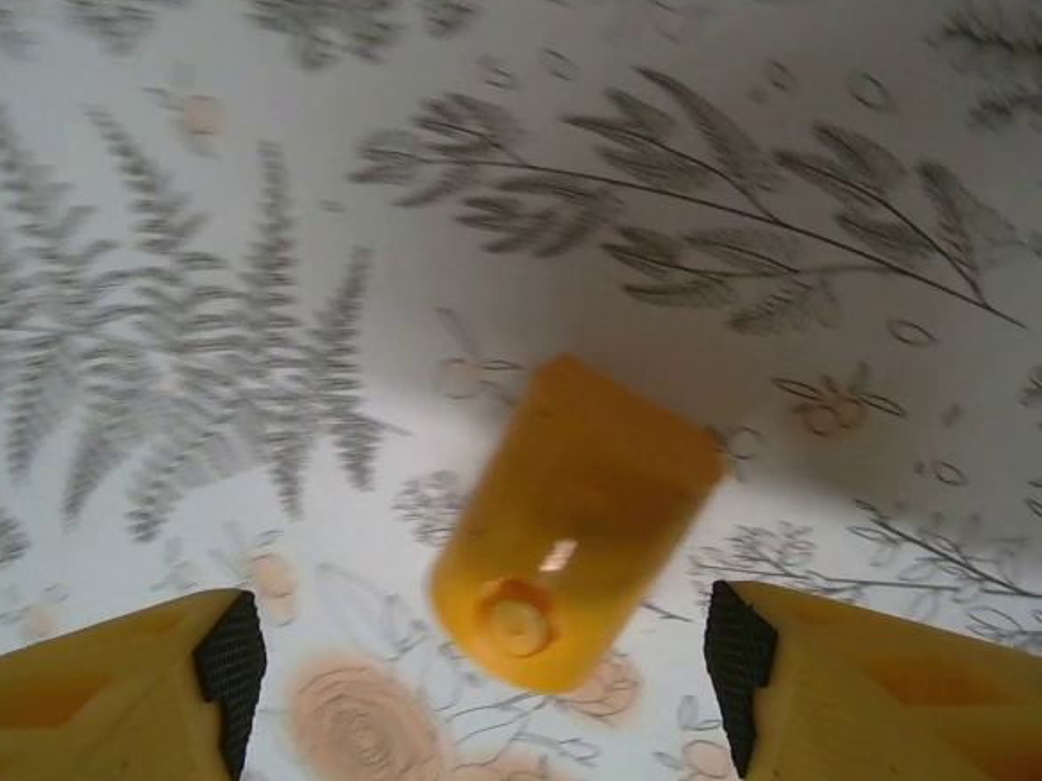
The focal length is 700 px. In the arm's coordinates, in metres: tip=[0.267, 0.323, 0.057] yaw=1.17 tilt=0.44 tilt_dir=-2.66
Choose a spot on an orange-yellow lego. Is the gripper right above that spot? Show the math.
Orange-yellow lego: at (574, 524)
Going straight down, the gripper lands at: (509, 577)
Offset right in the image ≈ 0.009 m
Offset up in the image ≈ 0.008 m
Image right, in the arm's axes = (cos(yaw), sin(yaw)) = (cos(1.17), sin(1.17)) = (0.390, 0.921)
Image up, in the arm's axes = (-sin(yaw), cos(yaw)) = (-0.921, 0.390)
Move = offset right * image right + offset up * image up = 0.009 * (0.390, 0.921) + 0.008 * (-0.921, 0.390) = (-0.004, 0.011) m
New position = tip + move = (0.267, 0.323) + (-0.004, 0.011) = (0.263, 0.334) m
Length of the move = sqrt((-0.004)^2 + 0.011^2) = 0.012 m
Lined up (within 0.02 m)? 0.012 < 0.02, so yes
